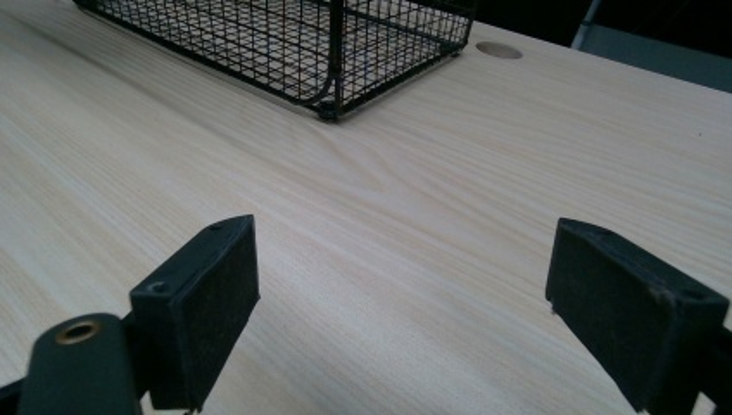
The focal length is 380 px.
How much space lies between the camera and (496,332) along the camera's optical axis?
0.14m

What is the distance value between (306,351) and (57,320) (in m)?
0.09

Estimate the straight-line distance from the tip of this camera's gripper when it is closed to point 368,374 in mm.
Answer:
51

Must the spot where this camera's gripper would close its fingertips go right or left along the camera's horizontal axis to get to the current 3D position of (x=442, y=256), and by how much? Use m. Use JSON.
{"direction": "right", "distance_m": 0.026}

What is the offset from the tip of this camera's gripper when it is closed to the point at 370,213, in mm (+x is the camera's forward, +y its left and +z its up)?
(72, 6, 3)

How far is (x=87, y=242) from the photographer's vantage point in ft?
0.50

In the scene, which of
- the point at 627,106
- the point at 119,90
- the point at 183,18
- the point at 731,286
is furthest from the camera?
the point at 183,18

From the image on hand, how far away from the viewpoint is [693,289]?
56 millimetres

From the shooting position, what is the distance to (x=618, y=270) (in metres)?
0.07

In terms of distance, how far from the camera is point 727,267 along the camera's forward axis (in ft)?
0.59

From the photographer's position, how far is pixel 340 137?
23.3 centimetres

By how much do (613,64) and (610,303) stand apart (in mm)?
428

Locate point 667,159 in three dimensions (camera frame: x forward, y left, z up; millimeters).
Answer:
(254, -206, 32)

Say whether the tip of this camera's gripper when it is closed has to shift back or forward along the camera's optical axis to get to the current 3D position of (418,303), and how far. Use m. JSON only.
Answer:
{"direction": "forward", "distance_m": 0.035}

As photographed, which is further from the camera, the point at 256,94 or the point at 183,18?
the point at 183,18

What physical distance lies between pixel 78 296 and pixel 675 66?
2.15 metres

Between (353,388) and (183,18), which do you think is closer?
(353,388)

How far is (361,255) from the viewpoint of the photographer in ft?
0.54

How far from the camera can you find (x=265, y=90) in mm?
258

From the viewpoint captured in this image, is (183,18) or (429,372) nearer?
(429,372)

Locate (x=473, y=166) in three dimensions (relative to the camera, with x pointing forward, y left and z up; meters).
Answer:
(0.223, -0.065, 0.024)

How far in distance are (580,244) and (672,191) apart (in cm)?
20.8

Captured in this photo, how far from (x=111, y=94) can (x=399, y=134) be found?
192 millimetres

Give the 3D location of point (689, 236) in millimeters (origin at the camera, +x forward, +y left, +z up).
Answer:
(194, -169, -15)

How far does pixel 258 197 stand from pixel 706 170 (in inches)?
11.35

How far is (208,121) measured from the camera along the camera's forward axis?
231 mm

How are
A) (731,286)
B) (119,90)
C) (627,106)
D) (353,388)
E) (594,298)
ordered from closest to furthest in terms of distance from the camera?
(594,298) < (353,388) < (731,286) < (119,90) < (627,106)
